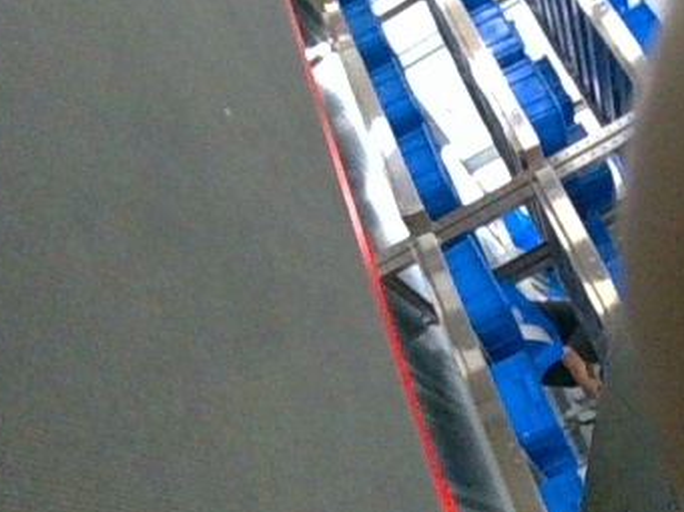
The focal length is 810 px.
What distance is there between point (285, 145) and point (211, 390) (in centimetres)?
35.0

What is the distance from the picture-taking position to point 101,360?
15.11 inches

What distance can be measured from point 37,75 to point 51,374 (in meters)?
0.162

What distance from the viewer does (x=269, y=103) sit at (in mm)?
761

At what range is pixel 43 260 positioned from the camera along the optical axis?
0.377m

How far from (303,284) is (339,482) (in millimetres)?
186

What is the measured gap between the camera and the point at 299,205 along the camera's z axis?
71.5 centimetres

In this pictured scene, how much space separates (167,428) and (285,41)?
0.568 meters

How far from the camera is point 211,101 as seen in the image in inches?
24.79

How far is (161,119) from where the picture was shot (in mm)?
538

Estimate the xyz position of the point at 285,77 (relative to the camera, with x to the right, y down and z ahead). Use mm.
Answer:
(-55, -183, 838)

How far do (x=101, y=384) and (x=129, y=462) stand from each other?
0.118 feet

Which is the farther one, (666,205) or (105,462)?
(105,462)

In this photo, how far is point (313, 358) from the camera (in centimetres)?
56.1

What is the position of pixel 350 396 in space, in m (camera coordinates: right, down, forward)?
(0.007, 0.093, 0.558)

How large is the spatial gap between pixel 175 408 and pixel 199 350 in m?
0.048

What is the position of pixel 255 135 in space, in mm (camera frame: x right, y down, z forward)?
(-70, -102, 696)

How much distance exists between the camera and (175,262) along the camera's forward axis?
480 millimetres

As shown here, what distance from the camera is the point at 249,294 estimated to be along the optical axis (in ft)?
1.799
